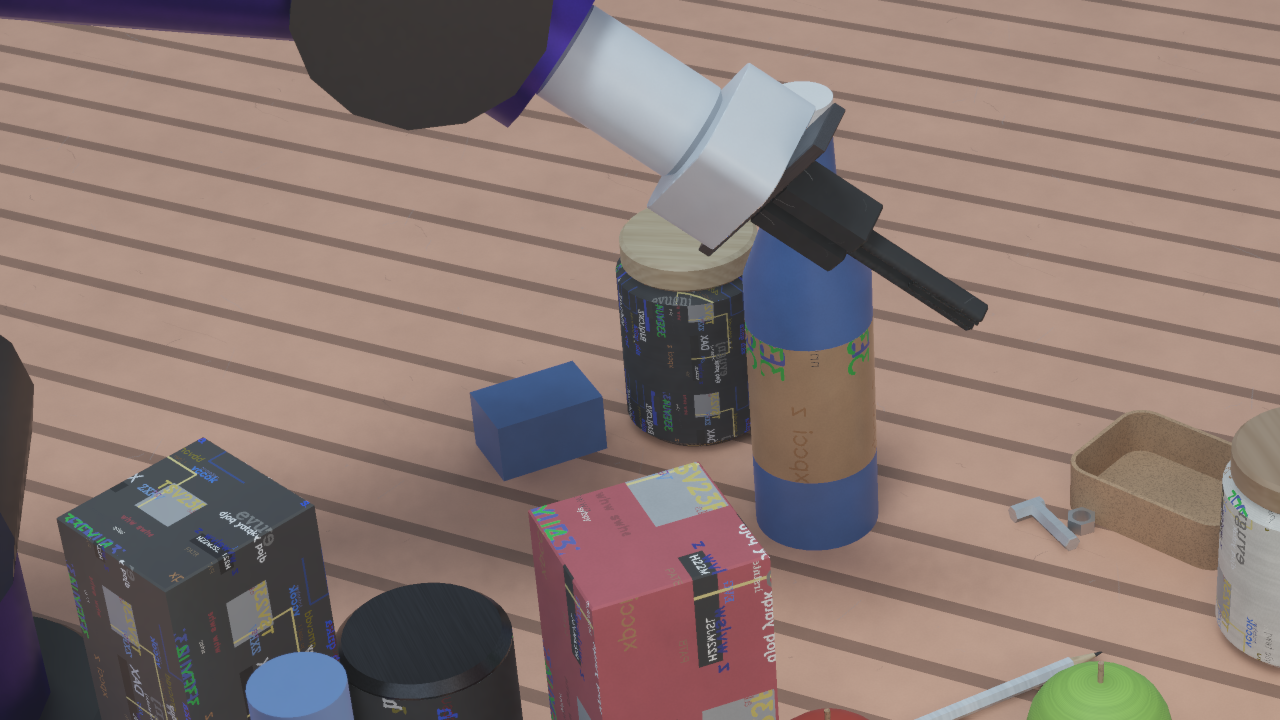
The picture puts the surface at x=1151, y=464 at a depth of 1.4 metres.
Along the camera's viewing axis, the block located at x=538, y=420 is 1.4 metres out.
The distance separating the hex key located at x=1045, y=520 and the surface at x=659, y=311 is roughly 0.2 metres.
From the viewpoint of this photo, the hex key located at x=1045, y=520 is 1.4 metres away.
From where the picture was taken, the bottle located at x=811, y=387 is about 1.3 metres away.
